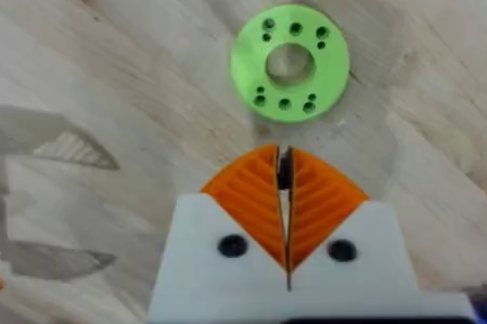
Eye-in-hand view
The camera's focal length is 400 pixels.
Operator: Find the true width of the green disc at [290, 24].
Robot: 3.4 in
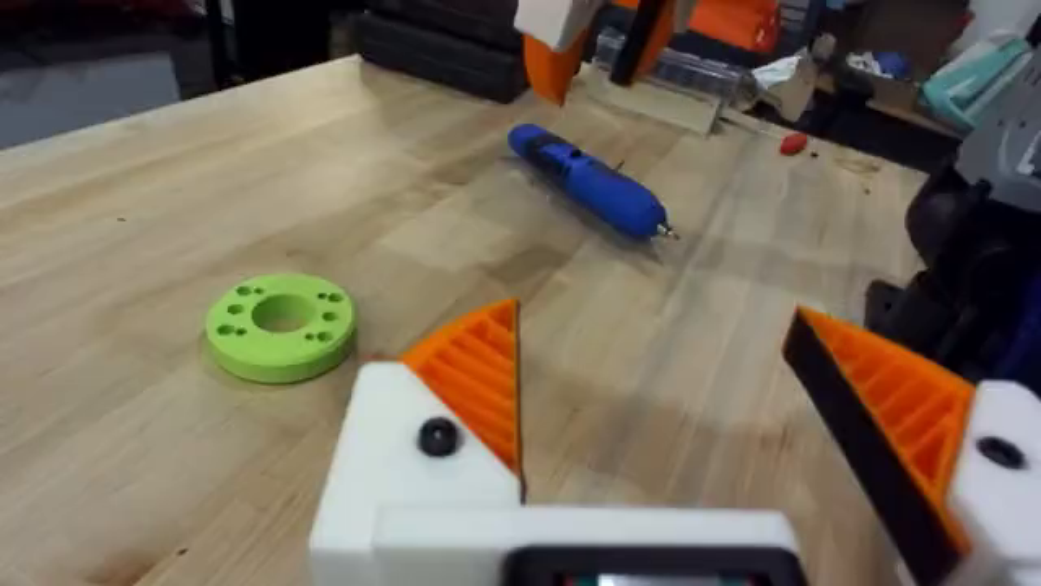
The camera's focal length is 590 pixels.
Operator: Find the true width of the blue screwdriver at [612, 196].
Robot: 1.7 in
